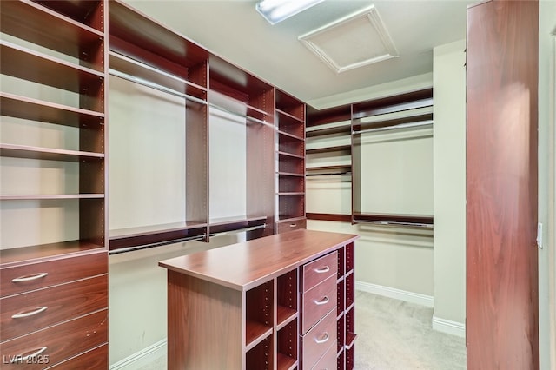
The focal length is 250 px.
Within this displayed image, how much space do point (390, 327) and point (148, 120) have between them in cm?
299

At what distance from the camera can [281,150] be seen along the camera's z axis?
336cm

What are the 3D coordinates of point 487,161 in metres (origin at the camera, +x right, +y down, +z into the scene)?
(1.14, -0.13, 1.35)

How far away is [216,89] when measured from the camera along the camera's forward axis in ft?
8.43

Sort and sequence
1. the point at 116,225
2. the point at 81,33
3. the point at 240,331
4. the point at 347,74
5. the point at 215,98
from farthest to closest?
the point at 347,74, the point at 215,98, the point at 116,225, the point at 81,33, the point at 240,331

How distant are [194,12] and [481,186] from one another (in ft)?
7.60

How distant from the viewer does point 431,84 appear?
3.02m

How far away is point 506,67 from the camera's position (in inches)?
51.3

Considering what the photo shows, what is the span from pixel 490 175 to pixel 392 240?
2.06 metres

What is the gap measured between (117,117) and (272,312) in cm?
178

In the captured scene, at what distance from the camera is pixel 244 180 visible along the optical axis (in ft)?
9.55

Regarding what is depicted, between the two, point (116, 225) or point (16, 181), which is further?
point (116, 225)

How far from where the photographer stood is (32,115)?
1445 millimetres

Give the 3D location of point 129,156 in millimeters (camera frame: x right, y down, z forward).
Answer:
(-1165, -221, 1934)

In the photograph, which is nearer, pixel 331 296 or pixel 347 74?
pixel 331 296

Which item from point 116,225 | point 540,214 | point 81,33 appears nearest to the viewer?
point 540,214

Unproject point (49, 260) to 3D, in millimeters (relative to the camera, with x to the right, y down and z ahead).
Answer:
(-1115, 372, 1209)

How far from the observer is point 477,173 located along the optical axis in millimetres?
1374

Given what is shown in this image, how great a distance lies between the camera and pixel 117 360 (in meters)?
1.83

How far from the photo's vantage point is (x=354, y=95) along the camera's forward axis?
354 cm

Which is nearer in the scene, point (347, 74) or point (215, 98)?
point (215, 98)

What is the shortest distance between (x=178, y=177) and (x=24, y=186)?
0.99 m

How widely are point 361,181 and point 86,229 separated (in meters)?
3.05
